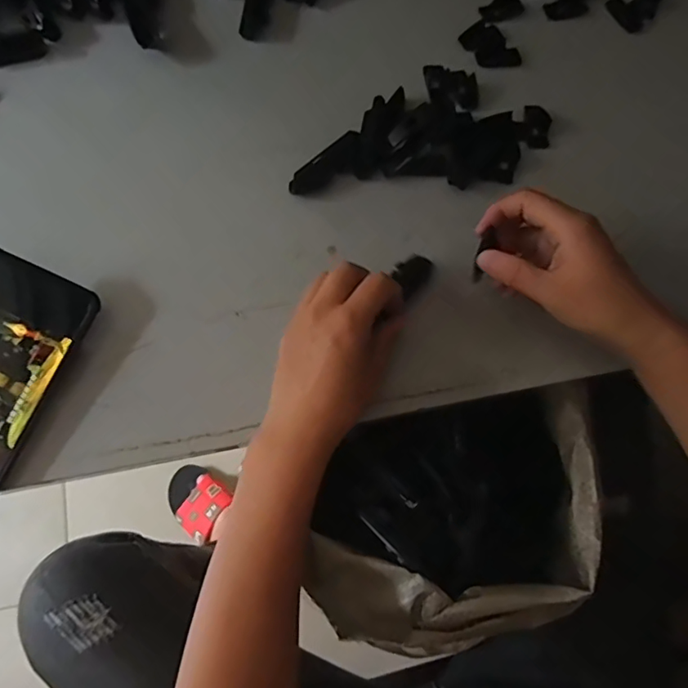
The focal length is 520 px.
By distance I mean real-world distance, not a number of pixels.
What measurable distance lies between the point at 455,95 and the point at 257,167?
0.621 ft

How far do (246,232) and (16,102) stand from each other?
9.12 inches

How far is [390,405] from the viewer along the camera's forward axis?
1.211 feet

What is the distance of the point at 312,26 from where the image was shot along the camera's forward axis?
476mm

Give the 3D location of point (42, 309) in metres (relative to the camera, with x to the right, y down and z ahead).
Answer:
(-0.204, -0.024, 0.344)

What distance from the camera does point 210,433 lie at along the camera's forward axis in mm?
354

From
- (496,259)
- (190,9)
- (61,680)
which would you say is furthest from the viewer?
(190,9)

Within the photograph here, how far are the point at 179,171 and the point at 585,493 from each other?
0.412 meters

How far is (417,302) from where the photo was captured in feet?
1.276

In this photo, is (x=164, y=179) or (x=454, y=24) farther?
(x=454, y=24)

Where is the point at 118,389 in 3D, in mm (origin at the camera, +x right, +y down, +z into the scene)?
(-160, 32, 360)

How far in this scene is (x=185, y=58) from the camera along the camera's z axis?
0.453 m

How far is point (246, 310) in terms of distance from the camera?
0.386 metres

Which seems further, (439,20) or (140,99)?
(439,20)

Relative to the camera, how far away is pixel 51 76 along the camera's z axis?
436 mm

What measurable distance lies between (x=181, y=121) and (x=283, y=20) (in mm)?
147

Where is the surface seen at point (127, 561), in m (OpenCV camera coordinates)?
(-0.192, 0.193, 0.450)

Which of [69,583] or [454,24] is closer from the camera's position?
[69,583]

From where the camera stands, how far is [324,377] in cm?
31.1

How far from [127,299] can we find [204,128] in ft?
0.524

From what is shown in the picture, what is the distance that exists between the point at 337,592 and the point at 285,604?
0.142 meters

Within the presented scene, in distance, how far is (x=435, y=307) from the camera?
0.386 metres

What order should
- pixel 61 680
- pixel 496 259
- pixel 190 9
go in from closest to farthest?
pixel 496 259 → pixel 61 680 → pixel 190 9
